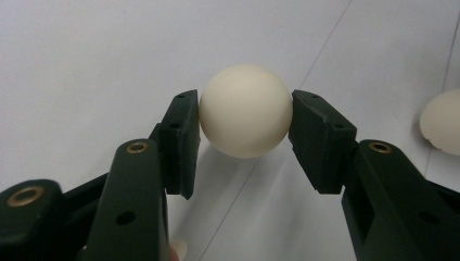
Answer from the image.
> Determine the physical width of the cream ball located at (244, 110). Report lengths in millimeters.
35 mm
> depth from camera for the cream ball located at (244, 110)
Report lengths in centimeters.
7.7 cm
